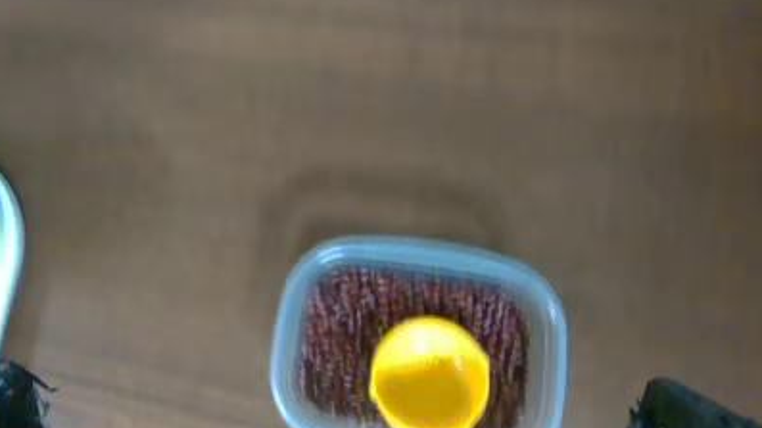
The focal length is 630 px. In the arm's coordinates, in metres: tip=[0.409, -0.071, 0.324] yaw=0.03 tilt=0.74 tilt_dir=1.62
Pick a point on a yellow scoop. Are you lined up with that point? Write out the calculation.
Yellow scoop: at (430, 359)
Where the gripper would land, going straight down: (354, 384)
Error right in the picture ≈ 0.042 m
Error up in the picture ≈ 0.014 m
Picture right, in the arm's axes = (cos(yaw), sin(yaw)) = (cos(0.03), sin(0.03)) = (1.000, 0.030)
Picture up, in the arm's axes = (-sin(yaw), cos(yaw)) = (-0.030, 1.000)
Move = error right × picture right + error up × picture up = 0.042 × (1.000, 0.030) + 0.014 × (-0.030, 1.000) = (0.042, 0.015) m
Goal = tip + move = (0.409, -0.071) + (0.042, 0.015) = (0.451, -0.056) m
Distance to move = √(0.042² + 0.015²) = 0.045 m
Lined up (within 0.02 m)? 0.045 ≥ 0.02, so no
